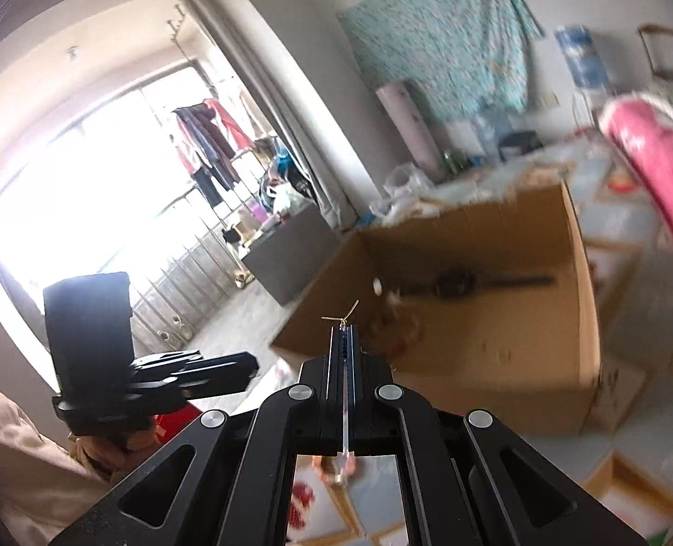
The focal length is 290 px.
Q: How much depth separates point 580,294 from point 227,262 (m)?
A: That's about 2.24 meters.
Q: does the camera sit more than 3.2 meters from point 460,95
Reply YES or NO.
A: NO.
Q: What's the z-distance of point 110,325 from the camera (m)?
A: The depth is 0.17 meters.
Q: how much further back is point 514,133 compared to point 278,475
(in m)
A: Point 514,133 is farther by 1.26 meters.
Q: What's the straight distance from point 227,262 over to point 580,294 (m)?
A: Straight line: 2.54 meters.
